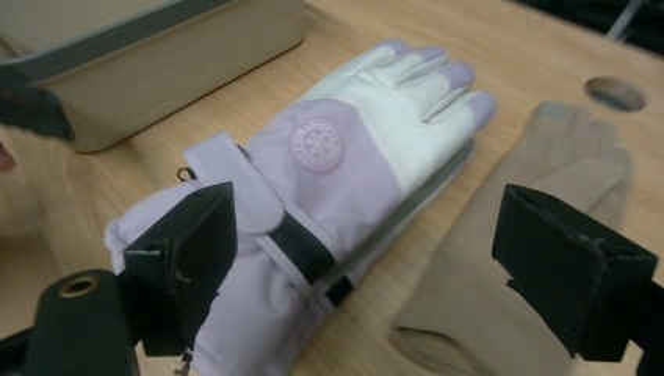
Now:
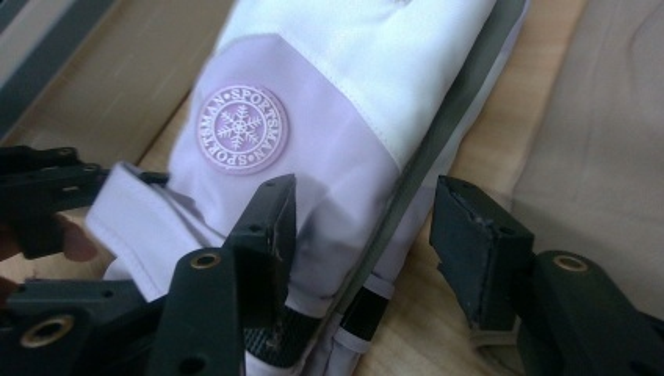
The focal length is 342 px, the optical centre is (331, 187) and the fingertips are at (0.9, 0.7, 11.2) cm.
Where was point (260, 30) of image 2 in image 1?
[346, 101]
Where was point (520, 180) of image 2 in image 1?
[441, 247]
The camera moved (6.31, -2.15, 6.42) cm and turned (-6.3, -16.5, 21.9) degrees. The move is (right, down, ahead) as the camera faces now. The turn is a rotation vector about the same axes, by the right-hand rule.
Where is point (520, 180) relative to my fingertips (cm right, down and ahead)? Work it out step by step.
Match in image 1: (441, 247)
Lens distortion: small
With the camera's turn undone = (441, 247) rotated by (6.3, 16.5, -21.9) degrees = (571, 143)
Disparity in x = 571 - 520 = 51 px
Pixels from centre = 571 - 331 = 240 px
Depth = (focal length · move right - pixels from centre · move ahead) / disparity = (342 · 6.31 - 240 · 6.42) / 51 = (2158.02 - 1540.8) / 51 = 617.22 / 51 = 12.1 cm
Right of the camera = (x - centre x) · depth / focal length = (520 - 331) · 12.1 / 342 = 6.7 cm
Down from the camera = (y - centre y) · depth / focal length = (180 - 187) · 12.1 / 342 = -0.2 cm
From the fingertips = (right, down, depth) - fingertips = (6.7, -0.2, 12.1) - (0.9, 0.7, 11.2) = (5.8, -0.9, 0.9) cm
Would closing now pinch that exact spot? no
